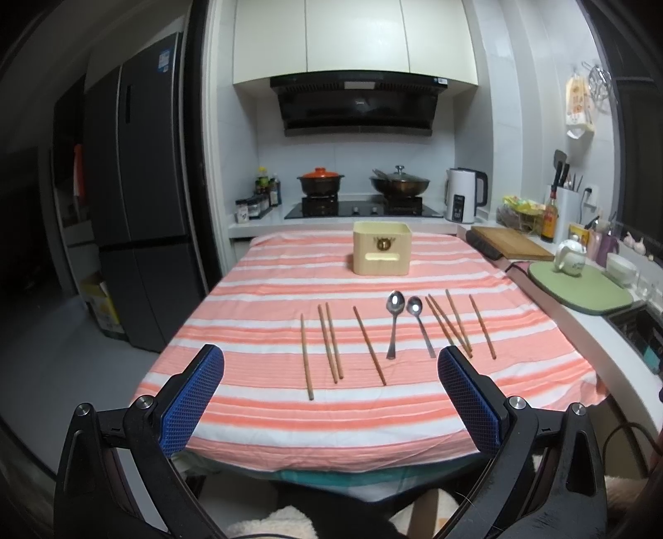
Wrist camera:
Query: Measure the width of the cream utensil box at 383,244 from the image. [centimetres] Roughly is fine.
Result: 16 cm
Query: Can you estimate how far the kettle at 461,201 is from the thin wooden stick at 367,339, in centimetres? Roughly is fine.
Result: 84 cm
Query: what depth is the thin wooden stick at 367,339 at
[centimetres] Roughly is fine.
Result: 46 cm
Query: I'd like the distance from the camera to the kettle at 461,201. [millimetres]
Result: 970 mm
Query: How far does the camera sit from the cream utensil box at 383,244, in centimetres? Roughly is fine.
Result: 67 cm
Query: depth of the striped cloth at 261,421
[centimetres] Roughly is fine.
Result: 30 cm
